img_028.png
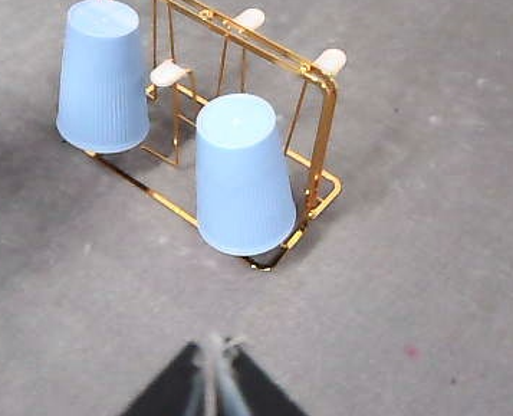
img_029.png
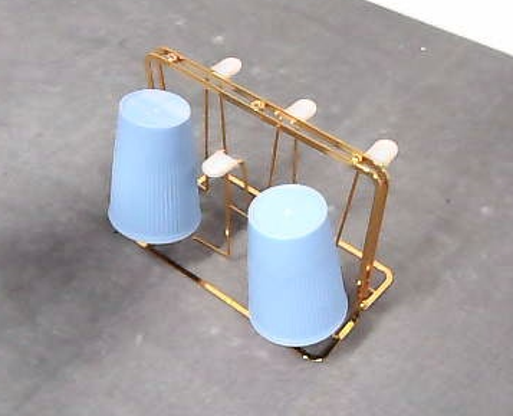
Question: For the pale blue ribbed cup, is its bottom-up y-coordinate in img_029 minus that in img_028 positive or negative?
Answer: Negative

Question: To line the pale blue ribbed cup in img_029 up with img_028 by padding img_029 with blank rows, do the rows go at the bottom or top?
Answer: Bottom

